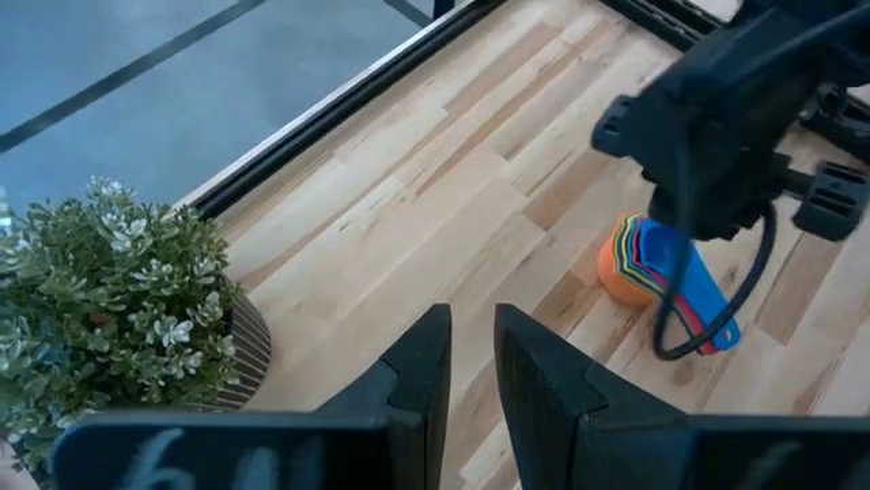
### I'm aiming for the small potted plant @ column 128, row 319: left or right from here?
Left

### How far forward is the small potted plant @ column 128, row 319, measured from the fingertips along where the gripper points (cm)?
11.7 cm

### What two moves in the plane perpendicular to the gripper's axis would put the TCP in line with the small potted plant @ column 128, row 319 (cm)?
Left by 18.2 cm / down by 6.4 cm

